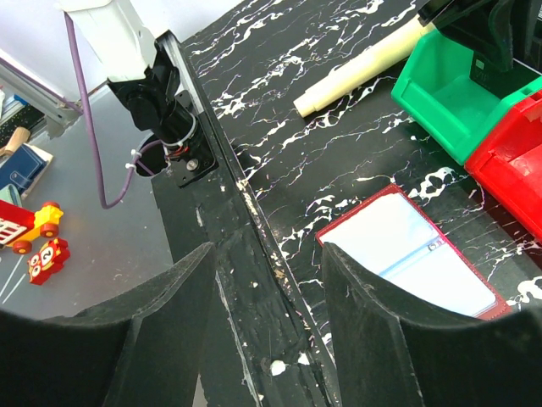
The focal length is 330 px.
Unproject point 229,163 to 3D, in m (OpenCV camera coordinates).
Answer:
(-0.059, -0.063, 0.477)

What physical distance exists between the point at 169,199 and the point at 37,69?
0.455 m

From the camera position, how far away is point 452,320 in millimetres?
65

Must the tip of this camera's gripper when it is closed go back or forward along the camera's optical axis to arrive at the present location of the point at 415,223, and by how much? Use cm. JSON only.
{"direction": "forward", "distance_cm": 18.0}

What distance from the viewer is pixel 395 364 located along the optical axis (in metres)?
0.063

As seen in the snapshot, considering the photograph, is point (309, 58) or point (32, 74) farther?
point (32, 74)

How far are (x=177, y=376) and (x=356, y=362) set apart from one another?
5.0 centimetres

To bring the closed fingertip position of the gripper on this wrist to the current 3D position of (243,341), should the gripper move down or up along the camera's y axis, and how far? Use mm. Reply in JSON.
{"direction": "down", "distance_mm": 125}

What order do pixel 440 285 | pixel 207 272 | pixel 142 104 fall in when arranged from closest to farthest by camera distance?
pixel 207 272 < pixel 440 285 < pixel 142 104

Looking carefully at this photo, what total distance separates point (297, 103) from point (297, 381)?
0.326 metres

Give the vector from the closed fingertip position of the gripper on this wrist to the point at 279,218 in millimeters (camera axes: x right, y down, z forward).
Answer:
(11, -6, 253)

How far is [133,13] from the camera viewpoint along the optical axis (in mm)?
367

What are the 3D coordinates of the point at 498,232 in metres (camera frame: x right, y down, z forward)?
(0.208, 0.024, 0.302)

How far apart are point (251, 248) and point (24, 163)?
54.3 centimetres

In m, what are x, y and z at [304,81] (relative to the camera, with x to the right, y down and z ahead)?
(0.048, -0.183, 0.485)

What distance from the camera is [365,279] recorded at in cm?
10.0

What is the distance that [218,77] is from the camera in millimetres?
572

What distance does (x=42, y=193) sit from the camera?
2.101ft

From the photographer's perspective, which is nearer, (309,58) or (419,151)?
(419,151)

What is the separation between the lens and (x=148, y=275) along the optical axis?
0.446 m

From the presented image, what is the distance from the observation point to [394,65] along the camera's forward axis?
0.431 metres

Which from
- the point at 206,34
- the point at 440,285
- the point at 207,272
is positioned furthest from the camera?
the point at 206,34

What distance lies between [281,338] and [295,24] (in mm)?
489

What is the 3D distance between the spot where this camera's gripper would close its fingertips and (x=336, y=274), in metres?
0.041

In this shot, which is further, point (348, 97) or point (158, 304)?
point (348, 97)

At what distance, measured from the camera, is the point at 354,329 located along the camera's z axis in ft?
0.307

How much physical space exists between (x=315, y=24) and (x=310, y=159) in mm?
260
